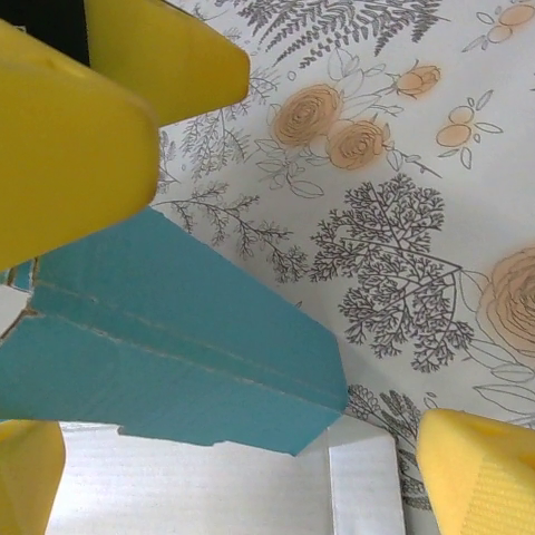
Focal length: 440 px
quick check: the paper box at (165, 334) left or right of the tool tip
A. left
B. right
A.
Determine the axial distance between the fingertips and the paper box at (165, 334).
9 millimeters
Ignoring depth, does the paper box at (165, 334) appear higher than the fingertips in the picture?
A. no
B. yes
B.
